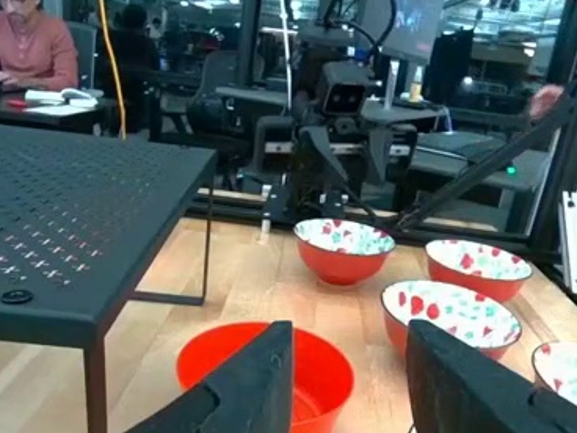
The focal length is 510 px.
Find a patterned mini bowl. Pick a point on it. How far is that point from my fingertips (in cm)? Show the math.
Where the fingertips would meet: pixel (343, 344), depth ≈ 11.0 cm
Patterned mini bowl: pixel (482, 261), depth ≈ 61.7 cm
Ahead = object depth - fingertip depth = 61.7 - 11.0 = 50.7 cm
Right of the fingertips ≈ 21.6 cm
Down from the fingertips ≈ -1.2 cm
Straight-line distance = √(ahead² + right² + down²) = √(50.7² + 21.6² + (-1.2)²) = 55.1 cm
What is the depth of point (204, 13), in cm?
274.3
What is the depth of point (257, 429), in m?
0.069
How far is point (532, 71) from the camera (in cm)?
233.3
